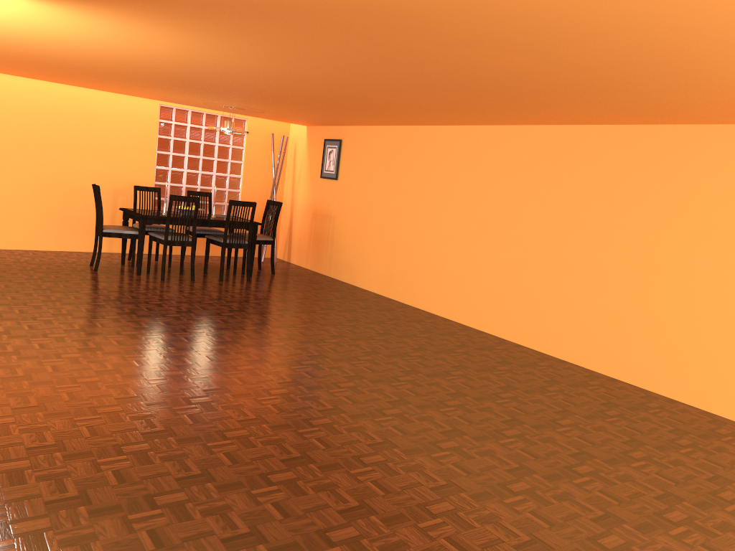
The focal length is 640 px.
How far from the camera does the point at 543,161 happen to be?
488 centimetres

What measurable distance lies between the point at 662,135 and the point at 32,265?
5.36 metres

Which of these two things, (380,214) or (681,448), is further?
(380,214)

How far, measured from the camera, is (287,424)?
2.88m

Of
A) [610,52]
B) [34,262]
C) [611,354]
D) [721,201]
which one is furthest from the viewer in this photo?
[34,262]

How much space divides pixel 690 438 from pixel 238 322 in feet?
9.84

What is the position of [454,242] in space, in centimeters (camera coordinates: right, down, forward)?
(78, -29, 567)

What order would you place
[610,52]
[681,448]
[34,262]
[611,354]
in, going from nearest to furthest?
[610,52], [681,448], [611,354], [34,262]

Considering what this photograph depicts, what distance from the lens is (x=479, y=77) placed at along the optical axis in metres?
3.25

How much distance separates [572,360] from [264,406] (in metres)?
2.54

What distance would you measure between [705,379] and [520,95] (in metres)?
2.05

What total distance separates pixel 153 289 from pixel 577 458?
3.86m

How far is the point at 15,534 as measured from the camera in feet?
6.03

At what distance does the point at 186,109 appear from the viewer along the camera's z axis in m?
7.39

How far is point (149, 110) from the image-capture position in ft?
23.4

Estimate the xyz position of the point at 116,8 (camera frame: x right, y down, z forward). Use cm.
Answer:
(-106, -112, 268)

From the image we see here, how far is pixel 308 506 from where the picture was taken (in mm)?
2189

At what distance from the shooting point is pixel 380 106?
4952 mm

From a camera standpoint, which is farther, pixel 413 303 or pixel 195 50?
pixel 413 303

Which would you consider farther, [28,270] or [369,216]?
[369,216]

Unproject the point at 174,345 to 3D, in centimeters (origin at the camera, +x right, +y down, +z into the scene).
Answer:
(-118, 43, 390)

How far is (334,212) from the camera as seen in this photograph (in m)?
7.29

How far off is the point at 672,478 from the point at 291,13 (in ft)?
8.27
